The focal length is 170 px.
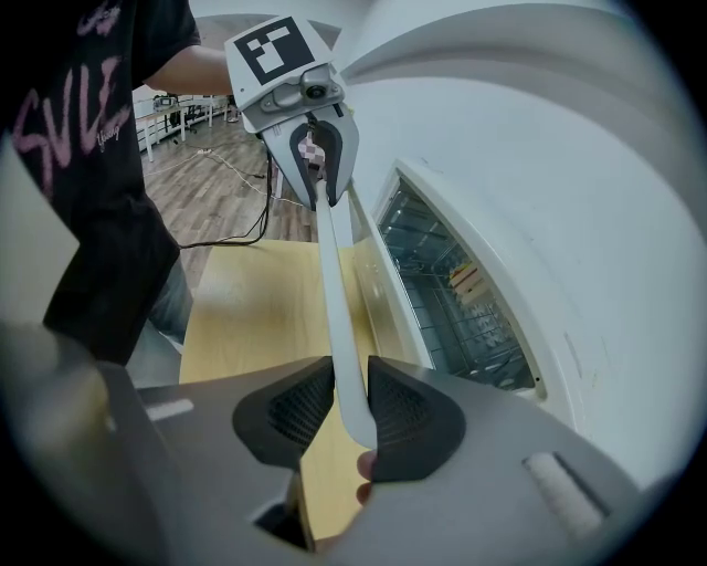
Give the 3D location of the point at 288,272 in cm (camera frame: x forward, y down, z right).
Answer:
(35.8, -1.2, -14.2)

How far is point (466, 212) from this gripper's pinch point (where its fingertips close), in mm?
185

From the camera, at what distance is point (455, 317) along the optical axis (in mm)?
386

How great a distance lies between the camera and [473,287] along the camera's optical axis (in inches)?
9.83

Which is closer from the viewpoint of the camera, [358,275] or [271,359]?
[271,359]

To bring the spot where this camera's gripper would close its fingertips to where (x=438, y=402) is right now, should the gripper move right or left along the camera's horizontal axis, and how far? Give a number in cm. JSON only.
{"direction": "right", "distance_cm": 3.7}

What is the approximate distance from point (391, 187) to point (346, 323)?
25.5 centimetres

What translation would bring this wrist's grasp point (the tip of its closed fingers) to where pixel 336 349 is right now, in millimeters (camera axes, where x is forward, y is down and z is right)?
(2, -4, -4)

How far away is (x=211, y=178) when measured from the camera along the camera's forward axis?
4.855 ft

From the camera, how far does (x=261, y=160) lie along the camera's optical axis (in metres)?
2.063

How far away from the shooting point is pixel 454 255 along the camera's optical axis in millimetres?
406

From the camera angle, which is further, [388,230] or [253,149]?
[253,149]

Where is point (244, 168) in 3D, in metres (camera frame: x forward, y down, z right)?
(1.808, -1.490, -1.477)

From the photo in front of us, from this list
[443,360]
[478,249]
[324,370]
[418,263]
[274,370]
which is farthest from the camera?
[418,263]

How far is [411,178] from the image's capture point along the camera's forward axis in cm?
21.0

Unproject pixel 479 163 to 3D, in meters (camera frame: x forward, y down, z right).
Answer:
(0.325, -0.302, 0.334)

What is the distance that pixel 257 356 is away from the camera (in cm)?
24.0

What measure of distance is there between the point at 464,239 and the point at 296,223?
1.612m

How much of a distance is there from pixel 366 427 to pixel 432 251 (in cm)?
43.1

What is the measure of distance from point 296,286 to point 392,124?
0.939m

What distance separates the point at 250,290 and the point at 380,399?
315 mm

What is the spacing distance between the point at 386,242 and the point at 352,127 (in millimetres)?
249

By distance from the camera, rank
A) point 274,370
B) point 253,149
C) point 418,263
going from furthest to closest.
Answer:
point 253,149 > point 418,263 > point 274,370

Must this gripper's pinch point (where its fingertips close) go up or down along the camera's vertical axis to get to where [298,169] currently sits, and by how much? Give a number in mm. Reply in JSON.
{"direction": "up", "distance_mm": 167}

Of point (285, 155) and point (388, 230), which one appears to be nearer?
point (285, 155)

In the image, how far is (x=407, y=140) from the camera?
1.934 ft

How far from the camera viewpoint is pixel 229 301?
275 millimetres
